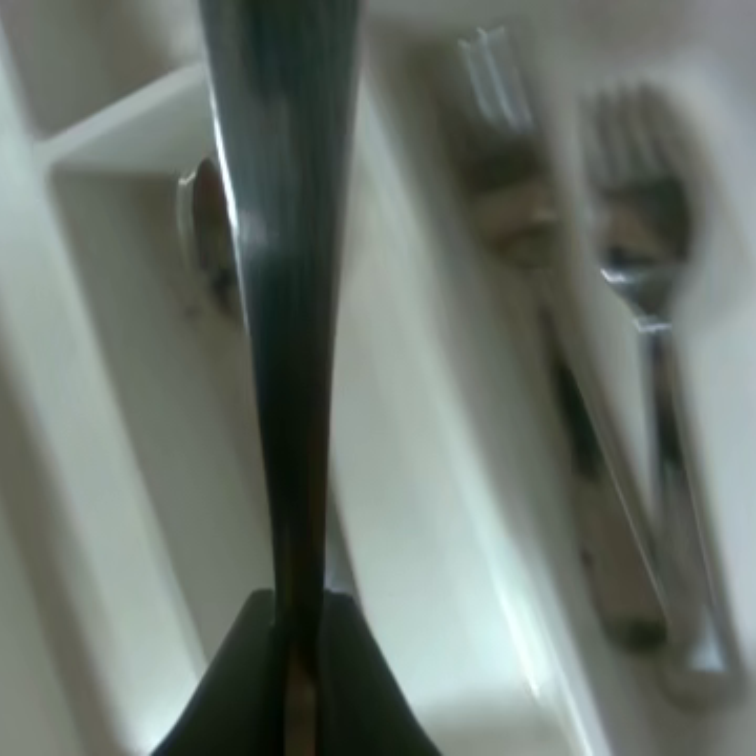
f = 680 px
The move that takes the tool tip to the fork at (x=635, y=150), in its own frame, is 103 mm to the right, 48 mm up and 147 mm forward.
